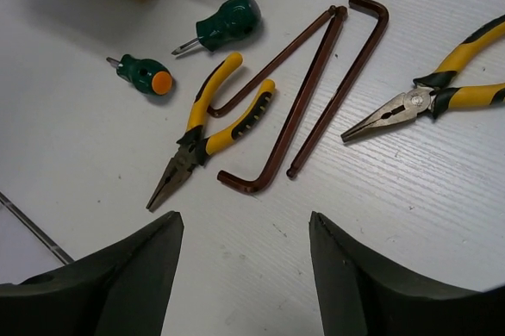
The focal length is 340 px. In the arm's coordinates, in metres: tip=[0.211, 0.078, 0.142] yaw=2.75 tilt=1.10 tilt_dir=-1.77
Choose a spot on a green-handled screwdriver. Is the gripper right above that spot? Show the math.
Green-handled screwdriver: at (237, 18)
Spot straight below the gripper: (307, 230)
Offset right in the image: about -0.053 m
Offset up in the image: about 0.180 m
Image right, in the arm's axes = (cos(yaw), sin(yaw)) = (cos(2.75), sin(2.75)) = (-0.924, 0.382)
Image up, in the arm's axes = (-sin(yaw), cos(yaw)) = (-0.382, -0.924)
Move = offset right * image right + offset up * image up = -0.053 * (-0.924, 0.382) + 0.180 * (-0.382, -0.924) = (-0.020, -0.187) m
Target = tip + move = (0.211, 0.078) + (-0.020, -0.187) = (0.191, -0.109) m
Distance to move = sqrt((-0.020)^2 + (-0.187)^2) = 0.188 m
Lined up (within 0.02 m)? 0.188 >= 0.02, so no
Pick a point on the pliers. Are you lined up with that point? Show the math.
Pliers: at (196, 149)
Spot straight below the gripper: (307, 230)
Offset right in the image: about -0.097 m
Offset up in the image: about 0.072 m
Image right, in the arm's axes = (cos(yaw), sin(yaw)) = (cos(2.75), sin(2.75)) = (-0.924, 0.382)
Image up, in the arm's axes = (-sin(yaw), cos(yaw)) = (-0.382, -0.924)
Move = offset right * image right + offset up * image up = -0.097 * (-0.924, 0.382) + 0.072 * (-0.382, -0.924) = (0.062, -0.104) m
Target = tip + move = (0.211, 0.078) + (0.062, -0.104) = (0.273, -0.026) m
Distance to move = sqrt(0.062^2 + (-0.104)^2) = 0.121 m
Lined up (within 0.02 m)? 0.121 >= 0.02, so no
